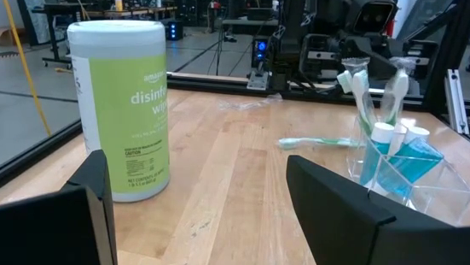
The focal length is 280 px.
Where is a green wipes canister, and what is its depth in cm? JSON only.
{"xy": [117, 46], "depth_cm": 27.1}
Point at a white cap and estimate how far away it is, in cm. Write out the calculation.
Location: (383, 130)
Edge pixels: (373, 130), (392, 135)
Size in pixels = sqrt((392 - 373)^2 + (135 - 130)^2) = 20 px
Actual size: about 2.3 cm
Distance = focal length * actual size / size in pixels = 280 * 2.3 / 20 = 32.2 cm
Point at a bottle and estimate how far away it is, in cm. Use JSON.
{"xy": [377, 148], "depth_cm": 34.5}
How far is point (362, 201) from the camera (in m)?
0.071
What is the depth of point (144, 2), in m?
4.810
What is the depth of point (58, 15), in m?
3.976
